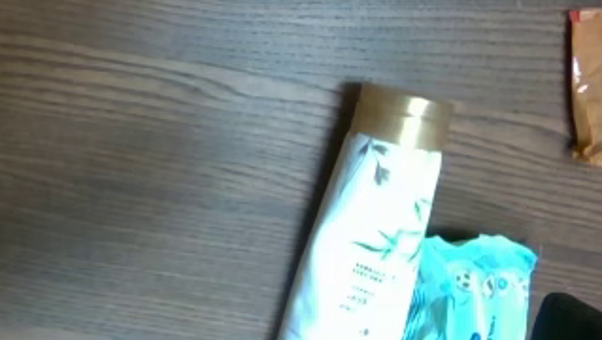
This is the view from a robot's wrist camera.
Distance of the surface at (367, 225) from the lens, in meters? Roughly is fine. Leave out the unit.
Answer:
0.33
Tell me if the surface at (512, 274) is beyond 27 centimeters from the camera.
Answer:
Yes
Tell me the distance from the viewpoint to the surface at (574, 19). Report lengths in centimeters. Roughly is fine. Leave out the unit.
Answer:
37
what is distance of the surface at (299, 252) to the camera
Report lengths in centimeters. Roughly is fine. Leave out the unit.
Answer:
36
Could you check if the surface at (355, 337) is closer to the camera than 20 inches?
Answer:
Yes
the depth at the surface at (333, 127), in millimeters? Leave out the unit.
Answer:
355
